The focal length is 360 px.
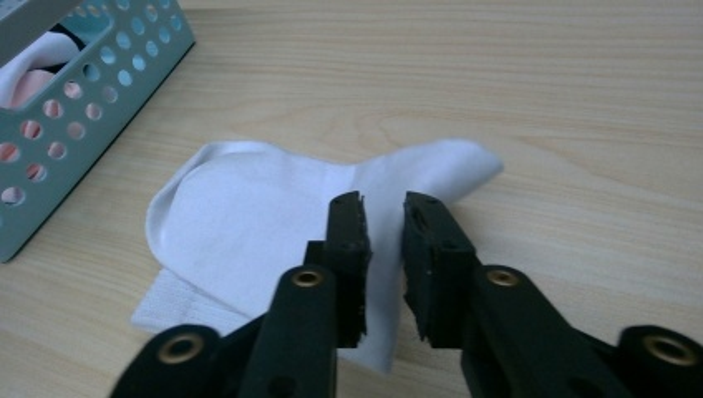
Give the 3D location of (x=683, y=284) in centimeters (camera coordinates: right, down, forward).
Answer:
(11.9, 3.1, 12.8)

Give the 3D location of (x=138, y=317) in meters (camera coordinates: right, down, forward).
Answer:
(-0.088, 0.050, 0.149)

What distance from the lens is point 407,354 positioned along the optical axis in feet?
0.419

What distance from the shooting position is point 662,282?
5.10 inches

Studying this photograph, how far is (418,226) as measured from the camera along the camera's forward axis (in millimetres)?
86

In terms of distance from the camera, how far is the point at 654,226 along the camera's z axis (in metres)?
0.141

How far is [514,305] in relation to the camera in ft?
0.203

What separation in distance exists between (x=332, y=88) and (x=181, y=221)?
0.116 m

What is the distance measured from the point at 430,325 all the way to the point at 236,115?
7.27 inches

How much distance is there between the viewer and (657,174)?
154mm

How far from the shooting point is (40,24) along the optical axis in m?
0.162

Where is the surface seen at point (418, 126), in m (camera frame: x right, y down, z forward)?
(0.036, -0.038, 0.191)

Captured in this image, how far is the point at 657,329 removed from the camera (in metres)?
0.058

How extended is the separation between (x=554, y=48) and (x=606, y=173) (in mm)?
92

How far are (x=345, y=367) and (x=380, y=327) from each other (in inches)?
0.97

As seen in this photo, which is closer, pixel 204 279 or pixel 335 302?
pixel 335 302

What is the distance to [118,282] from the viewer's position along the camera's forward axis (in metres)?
0.165

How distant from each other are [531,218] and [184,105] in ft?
0.699

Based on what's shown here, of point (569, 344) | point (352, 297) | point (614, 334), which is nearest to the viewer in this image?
point (569, 344)

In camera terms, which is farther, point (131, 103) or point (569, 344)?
point (131, 103)

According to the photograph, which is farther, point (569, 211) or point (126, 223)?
point (126, 223)

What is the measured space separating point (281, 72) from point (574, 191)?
0.602 ft

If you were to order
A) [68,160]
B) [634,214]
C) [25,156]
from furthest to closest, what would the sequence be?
[68,160] → [25,156] → [634,214]
